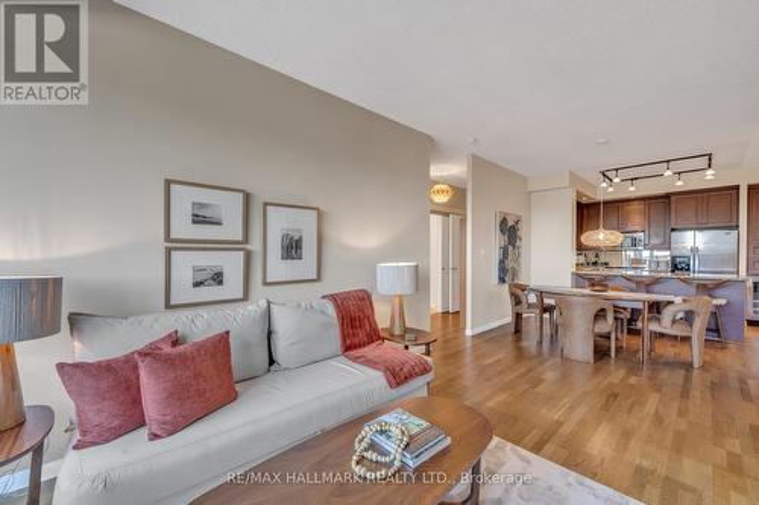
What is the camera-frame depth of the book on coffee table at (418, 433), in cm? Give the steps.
Edge pixels: (365, 424), (450, 441)
Actual size across the line of sight ~ 36.4 cm
Apparent size = sqrt((450 - 365)**2 + (441 - 424)**2) = 87 px
Focal length ~ 340 px
Depth = focal length * actual size / apparent size = 340 * 36.4 / 87 = 142.3 cm
